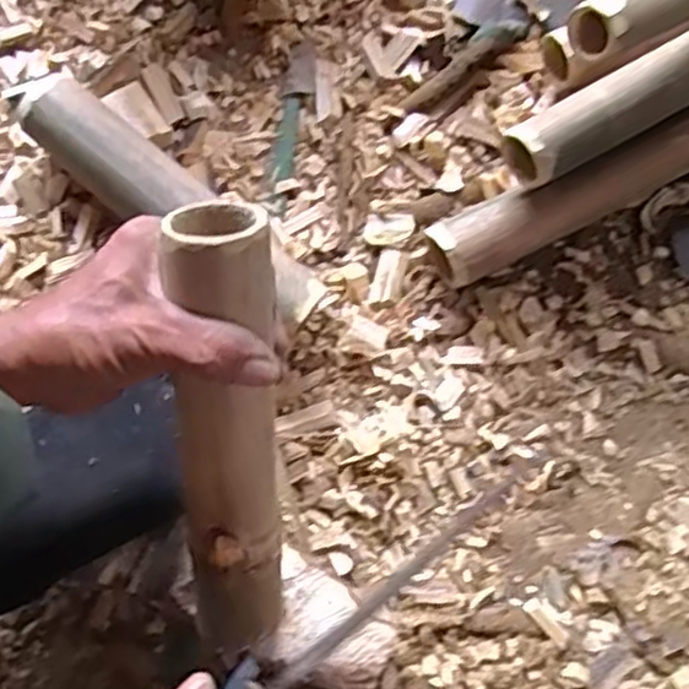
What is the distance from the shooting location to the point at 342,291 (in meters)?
0.59

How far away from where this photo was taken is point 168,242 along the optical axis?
36.1 centimetres

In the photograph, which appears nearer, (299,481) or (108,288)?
(108,288)

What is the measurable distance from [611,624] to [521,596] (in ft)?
0.20

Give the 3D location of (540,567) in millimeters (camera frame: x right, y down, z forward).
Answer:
(135, 155, 579)

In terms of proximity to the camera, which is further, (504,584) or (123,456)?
(504,584)

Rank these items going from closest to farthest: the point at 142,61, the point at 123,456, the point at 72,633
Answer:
the point at 123,456 < the point at 72,633 < the point at 142,61

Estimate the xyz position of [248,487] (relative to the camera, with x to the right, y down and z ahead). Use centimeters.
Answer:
(-5.1, 7.5, 41.9)

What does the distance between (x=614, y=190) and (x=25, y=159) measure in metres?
0.43

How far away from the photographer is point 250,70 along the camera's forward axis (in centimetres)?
61.9

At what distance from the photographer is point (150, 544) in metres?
0.52

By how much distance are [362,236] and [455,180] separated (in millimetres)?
86

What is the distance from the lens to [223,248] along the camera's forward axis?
0.36m

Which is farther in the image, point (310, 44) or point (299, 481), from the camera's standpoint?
point (310, 44)

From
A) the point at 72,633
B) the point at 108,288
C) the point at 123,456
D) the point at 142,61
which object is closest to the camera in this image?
the point at 108,288

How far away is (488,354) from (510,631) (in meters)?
0.19

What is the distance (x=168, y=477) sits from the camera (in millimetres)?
476

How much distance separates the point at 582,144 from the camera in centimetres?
54.2

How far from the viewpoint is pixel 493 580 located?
1.885ft

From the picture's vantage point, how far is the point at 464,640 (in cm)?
56.5

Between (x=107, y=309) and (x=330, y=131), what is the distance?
1.007ft

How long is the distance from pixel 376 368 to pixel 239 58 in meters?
0.27

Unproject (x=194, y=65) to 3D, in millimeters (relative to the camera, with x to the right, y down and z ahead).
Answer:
(-119, -220, 612)
